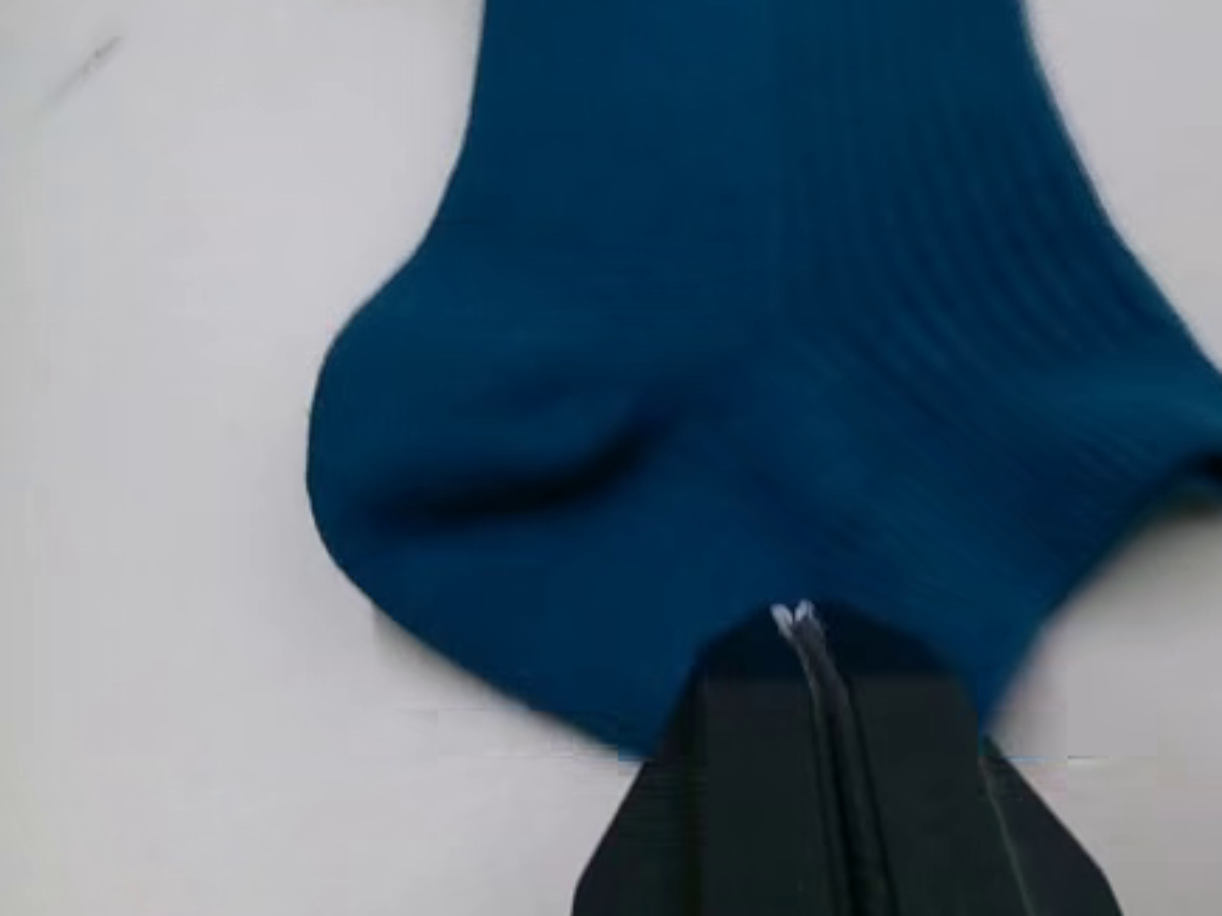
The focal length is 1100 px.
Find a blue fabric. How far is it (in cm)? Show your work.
Position in the image: (773, 313)
Opposite edges: (372, 303), (1164, 303)
Size in pixels = 1164 − 372 = 792 px
Real size ≈ 9.3 cm
Distance from the camera = focal length × real size / size in pixels = 1100 × 9.3 / 792 = 12.9 cm
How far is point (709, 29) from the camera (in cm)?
15.2
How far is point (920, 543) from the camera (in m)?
0.111
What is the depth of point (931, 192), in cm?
13.4
